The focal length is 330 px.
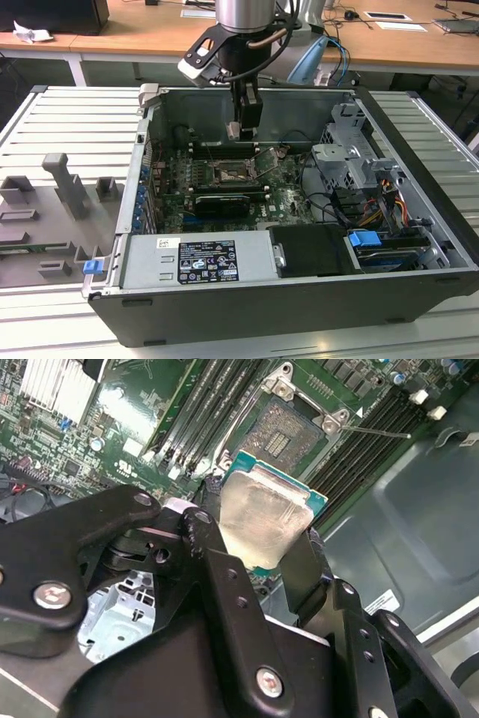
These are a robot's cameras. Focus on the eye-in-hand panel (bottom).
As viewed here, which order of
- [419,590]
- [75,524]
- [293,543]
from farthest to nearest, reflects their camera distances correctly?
[419,590]
[293,543]
[75,524]

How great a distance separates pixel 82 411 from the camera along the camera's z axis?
0.244m

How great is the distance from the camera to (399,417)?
25.2 centimetres

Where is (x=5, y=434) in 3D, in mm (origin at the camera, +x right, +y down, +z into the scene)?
(-188, -84, 261)

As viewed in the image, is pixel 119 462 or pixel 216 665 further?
pixel 119 462

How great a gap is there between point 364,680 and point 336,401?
22.4 cm

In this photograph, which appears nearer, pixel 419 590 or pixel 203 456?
pixel 419 590

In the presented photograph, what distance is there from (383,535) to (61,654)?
9.35 inches

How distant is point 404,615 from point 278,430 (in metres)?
0.159

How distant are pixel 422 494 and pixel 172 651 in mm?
233

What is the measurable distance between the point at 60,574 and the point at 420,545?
0.711ft

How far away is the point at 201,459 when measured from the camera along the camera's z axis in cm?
27.3

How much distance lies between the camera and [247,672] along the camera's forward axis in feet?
0.200

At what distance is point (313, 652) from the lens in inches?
3.40

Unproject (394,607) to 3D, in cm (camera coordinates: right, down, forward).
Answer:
(9.8, 4.4, 21.0)

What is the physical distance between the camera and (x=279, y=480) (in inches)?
5.44

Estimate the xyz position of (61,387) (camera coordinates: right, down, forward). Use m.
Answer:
(-0.127, -0.108, 0.232)

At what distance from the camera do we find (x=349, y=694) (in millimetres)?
71

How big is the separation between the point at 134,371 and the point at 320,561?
19.7cm

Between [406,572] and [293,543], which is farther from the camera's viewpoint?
[406,572]

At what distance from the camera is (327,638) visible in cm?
9.7

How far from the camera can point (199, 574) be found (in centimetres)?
8.7

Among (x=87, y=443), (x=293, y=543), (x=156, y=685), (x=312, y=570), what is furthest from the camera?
(x=87, y=443)
